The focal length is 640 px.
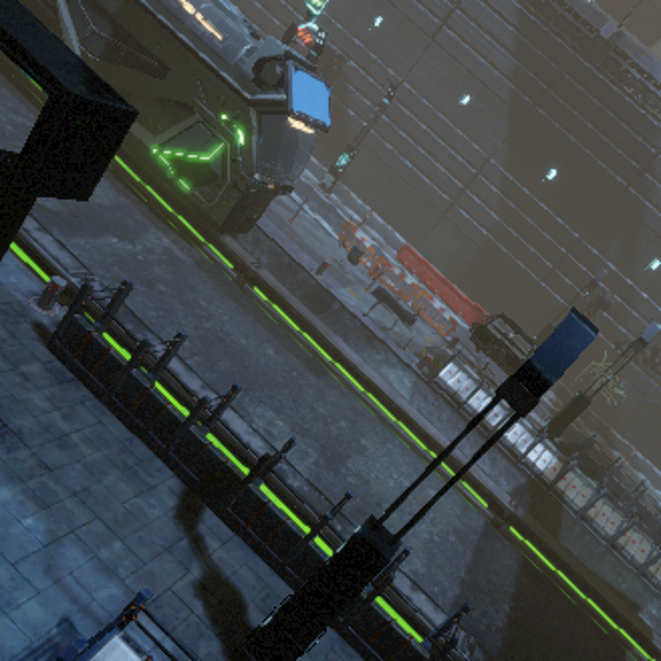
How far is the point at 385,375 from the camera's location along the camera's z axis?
19.5 meters

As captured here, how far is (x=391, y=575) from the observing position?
860 centimetres

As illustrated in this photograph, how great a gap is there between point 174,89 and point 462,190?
1814 cm

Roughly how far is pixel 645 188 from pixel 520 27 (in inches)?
381

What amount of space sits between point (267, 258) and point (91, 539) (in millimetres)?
13595

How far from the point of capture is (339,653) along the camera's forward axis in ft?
28.7

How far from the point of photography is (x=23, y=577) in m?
7.14

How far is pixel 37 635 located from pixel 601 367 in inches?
1165

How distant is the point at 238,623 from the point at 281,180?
44.6 feet

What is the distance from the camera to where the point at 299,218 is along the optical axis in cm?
2459

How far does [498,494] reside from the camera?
56.0ft

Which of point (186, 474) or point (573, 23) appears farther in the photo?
point (573, 23)

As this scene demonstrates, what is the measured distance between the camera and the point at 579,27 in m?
30.0

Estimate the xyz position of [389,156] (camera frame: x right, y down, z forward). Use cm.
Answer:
(329, -891, 3392)

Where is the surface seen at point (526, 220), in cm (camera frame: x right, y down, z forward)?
(992, -539, 3154)

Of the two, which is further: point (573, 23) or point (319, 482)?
point (573, 23)

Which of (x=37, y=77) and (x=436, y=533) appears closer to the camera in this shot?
(x=37, y=77)

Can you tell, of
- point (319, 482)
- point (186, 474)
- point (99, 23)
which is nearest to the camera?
point (186, 474)

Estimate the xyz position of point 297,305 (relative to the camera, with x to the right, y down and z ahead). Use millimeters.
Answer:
(-833, -650, 18812)

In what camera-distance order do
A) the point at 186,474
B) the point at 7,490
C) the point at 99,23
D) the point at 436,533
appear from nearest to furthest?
the point at 7,490 → the point at 186,474 → the point at 436,533 → the point at 99,23

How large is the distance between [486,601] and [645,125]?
79.7ft

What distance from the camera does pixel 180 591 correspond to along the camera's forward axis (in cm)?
811

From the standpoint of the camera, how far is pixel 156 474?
31.2 feet
